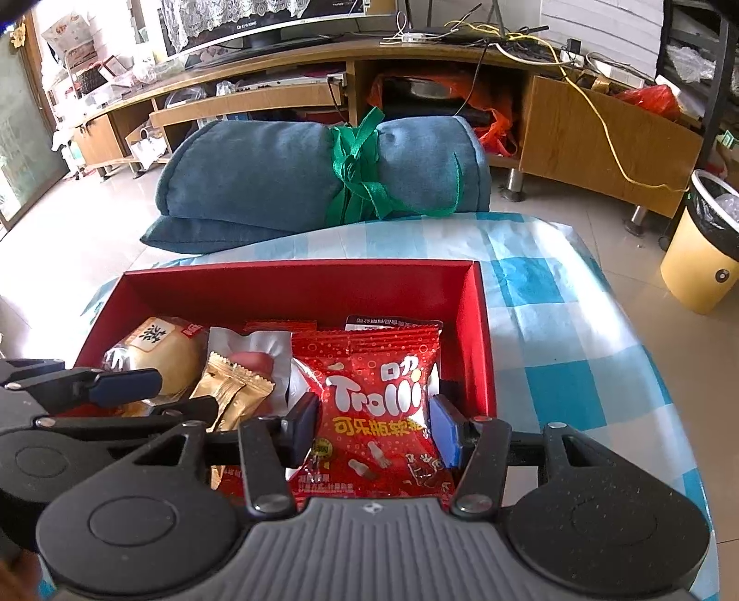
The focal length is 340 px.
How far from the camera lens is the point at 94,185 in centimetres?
120.0

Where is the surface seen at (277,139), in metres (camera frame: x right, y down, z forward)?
(-0.101, -0.193, 0.321)

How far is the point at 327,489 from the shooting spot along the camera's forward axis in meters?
0.12

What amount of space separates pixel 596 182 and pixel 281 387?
734 mm

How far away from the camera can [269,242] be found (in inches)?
12.28

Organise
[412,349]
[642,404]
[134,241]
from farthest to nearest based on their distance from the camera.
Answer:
[134,241] → [642,404] → [412,349]

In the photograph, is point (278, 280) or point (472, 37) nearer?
point (278, 280)

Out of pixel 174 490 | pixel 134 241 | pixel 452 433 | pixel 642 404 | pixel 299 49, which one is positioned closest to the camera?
pixel 174 490

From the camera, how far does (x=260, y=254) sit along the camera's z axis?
308mm

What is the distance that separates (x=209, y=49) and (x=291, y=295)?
127.9 centimetres

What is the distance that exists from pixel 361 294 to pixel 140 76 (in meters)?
1.33

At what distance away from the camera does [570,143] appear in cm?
54.3

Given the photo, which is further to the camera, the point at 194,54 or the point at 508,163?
the point at 194,54

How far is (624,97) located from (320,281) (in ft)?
2.26

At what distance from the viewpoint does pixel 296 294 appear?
0.727 feet

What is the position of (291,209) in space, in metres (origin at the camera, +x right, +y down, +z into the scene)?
(-0.076, -0.105, 0.305)

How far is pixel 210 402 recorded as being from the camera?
162 mm

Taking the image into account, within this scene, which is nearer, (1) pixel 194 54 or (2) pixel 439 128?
(2) pixel 439 128

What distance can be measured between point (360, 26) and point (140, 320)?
1062mm

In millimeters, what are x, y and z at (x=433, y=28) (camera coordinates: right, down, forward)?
(150, -716, 607)

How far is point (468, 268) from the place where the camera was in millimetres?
192

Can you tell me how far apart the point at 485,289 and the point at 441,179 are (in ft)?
0.39

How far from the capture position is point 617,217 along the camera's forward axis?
0.74 meters
